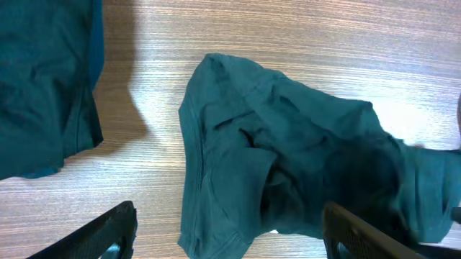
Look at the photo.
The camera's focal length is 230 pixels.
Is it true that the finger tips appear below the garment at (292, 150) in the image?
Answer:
Yes
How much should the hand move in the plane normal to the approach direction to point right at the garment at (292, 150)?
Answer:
Right 7.8 cm, down 8.1 cm
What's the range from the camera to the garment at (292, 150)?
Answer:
~29.5 cm
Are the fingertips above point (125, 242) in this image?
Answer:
Yes
